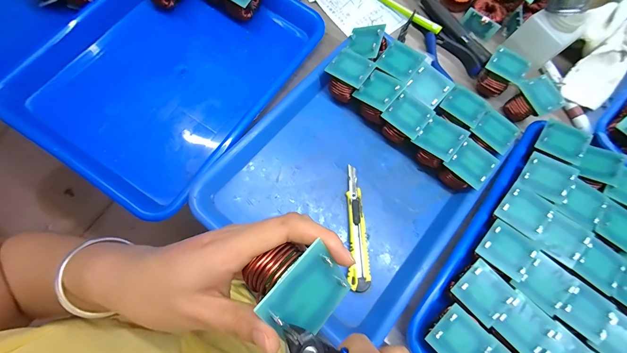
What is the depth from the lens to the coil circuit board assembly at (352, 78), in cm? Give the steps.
Edge pixels: (367, 59), (334, 98)
Real size across the line of sight ≈ 6.4 cm
Size in pixels = √((367 - 334)² + (98 - 59)²) = 51 px
Focal length ≈ 280 px
Distance = focal length × real size / size in pixels = 280 × 6.4 / 51 = 35.1 cm
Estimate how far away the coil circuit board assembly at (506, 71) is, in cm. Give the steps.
Edge pixels: (517, 53), (485, 97)
Real size across the line of sight ≈ 7.1 cm
Size in pixels = √((517 - 485)² + (97 - 53)²) = 54 px
Distance = focal length × real size / size in pixels = 280 × 7.1 / 54 = 36.8 cm
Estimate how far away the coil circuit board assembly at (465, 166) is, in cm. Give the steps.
Edge pixels: (485, 149), (450, 188)
Real size across the line of sight ≈ 6.1 cm
Size in pixels = √((485 - 450)² + (188 - 149)²) = 52 px
Distance = focal length × real size / size in pixels = 280 × 6.1 / 52 = 32.8 cm
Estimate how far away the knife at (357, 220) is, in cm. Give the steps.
Edge pixels: (355, 168), (356, 292)
Real size across the line of sight ≈ 14.2 cm
Size in pixels = √((356 - 355)² + (292 - 168)²) = 124 px
Distance = focal length × real size / size in pixels = 280 × 14.2 / 124 = 32.1 cm
